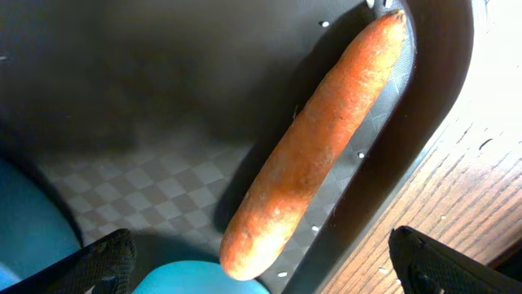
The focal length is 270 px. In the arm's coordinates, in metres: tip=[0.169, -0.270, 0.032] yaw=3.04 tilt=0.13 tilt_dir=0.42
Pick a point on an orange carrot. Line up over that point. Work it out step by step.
Orange carrot: at (318, 147)
Spot straight below the gripper: (265, 208)
Gap right in the image ≈ 0.018 m
Gap up in the image ≈ 0.029 m
Image right, in the arm's axes = (cos(yaw), sin(yaw)) = (cos(3.04), sin(3.04)) = (-0.995, 0.101)
Image up, in the arm's axes = (-sin(yaw), cos(yaw)) = (-0.101, -0.995)
Move = gap right × image right + gap up × image up = 0.018 × (-0.995, 0.101) + 0.029 × (-0.101, -0.995) = (-0.021, -0.027) m
Goal = tip + move = (0.169, -0.270) + (-0.021, -0.027) = (0.148, -0.297) m
Distance to move = √((-0.021)² + (-0.027)²) = 0.034 m
Lined up before the move (within 0.02 m)? 0.034 ≥ 0.02, so no
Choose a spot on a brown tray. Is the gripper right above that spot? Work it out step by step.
Brown tray: at (163, 97)
Spot straight below the gripper: (265, 208)
Gap right in the image ≈ -0.048 m
Gap up in the image ≈ 0.037 m
Image right, in the arm's axes = (cos(yaw), sin(yaw)) = (cos(3.04), sin(3.04)) = (-0.995, 0.101)
Image up, in the arm's axes = (-sin(yaw), cos(yaw)) = (-0.101, -0.995)
Move = gap right × image right + gap up × image up = -0.048 × (-0.995, 0.101) + 0.037 × (-0.101, -0.995) = (0.044, -0.042) m
Goal = tip + move = (0.169, -0.270) + (0.044, -0.042) = (0.213, -0.312) m
Distance to move = √(0.044² + (-0.042)²) = 0.061 m
Lined up (within 0.02 m)? 0.061 ≥ 0.02, so no
